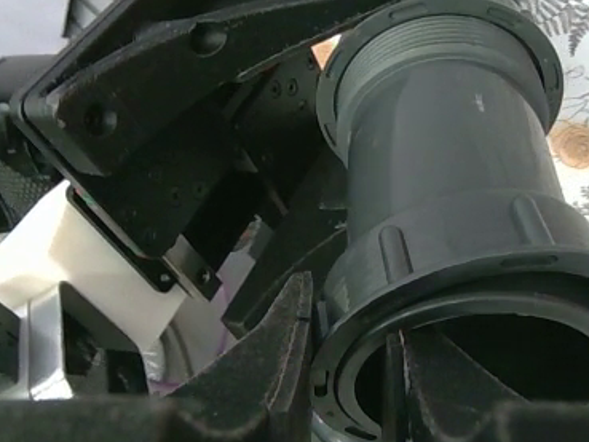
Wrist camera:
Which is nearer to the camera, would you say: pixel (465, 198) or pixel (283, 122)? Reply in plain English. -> Pixel (465, 198) is in front.
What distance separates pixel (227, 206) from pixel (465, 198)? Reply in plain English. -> 12.4 cm
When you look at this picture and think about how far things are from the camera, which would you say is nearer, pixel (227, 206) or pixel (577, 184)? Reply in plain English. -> Pixel (227, 206) is nearer.
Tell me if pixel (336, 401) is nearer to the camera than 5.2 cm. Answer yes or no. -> no
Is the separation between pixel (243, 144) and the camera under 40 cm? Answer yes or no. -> yes
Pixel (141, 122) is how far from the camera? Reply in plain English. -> I'd say 15.8 cm.
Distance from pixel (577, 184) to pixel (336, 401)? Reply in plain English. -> That's roughly 30.2 cm.
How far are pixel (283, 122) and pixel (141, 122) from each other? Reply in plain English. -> Approximately 7.5 cm.
